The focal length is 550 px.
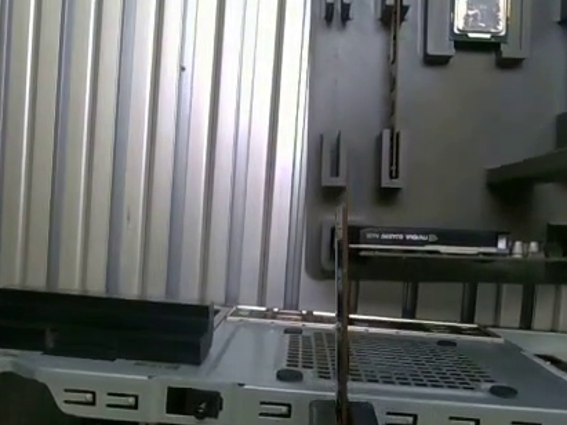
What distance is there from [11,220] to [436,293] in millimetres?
281

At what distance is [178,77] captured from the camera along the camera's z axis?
35.9 centimetres

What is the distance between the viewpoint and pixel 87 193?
35.8 centimetres

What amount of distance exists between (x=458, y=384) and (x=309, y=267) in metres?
0.157

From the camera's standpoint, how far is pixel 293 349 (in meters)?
0.245

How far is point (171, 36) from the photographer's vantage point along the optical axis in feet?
1.180

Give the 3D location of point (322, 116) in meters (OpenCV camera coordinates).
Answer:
(0.025, -0.060, 0.350)

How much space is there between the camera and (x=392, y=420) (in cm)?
18.4

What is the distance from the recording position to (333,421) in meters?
0.144

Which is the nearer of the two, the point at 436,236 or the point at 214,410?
the point at 214,410

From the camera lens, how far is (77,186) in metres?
0.358

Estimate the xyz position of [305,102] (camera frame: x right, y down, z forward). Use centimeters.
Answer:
(1.4, -7.0, 35.6)

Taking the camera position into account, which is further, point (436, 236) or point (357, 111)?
point (357, 111)

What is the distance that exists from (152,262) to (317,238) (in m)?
0.108

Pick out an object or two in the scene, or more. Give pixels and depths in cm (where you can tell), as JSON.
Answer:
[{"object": "expansion card", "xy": [439, 239], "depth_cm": 27.5}, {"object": "ram", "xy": [341, 312]}]

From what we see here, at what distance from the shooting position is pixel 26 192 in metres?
0.359

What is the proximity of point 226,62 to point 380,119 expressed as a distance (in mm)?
105

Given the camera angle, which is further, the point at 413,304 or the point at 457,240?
the point at 413,304
